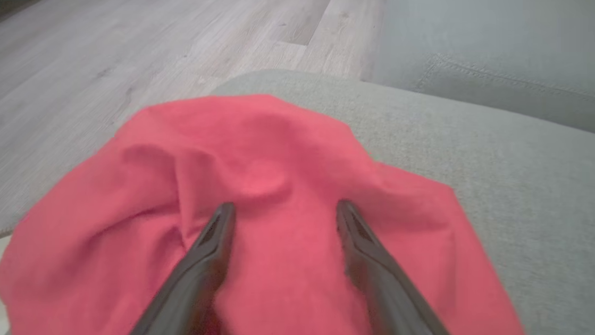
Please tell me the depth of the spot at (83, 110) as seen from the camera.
Its depth is about 0.766 m.
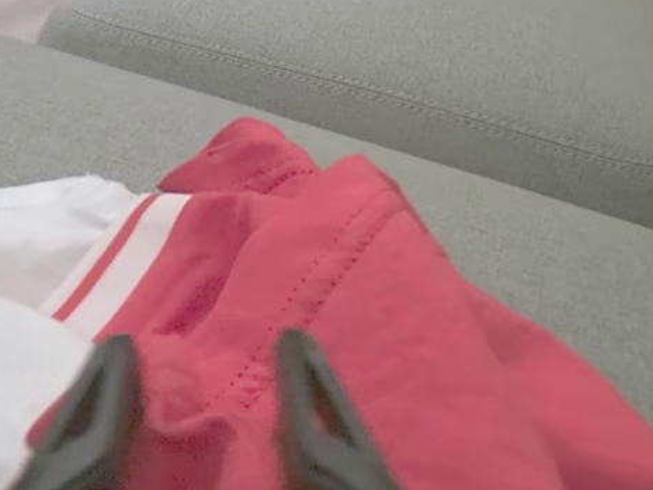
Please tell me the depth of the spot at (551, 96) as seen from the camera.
Its depth is about 0.536 m.
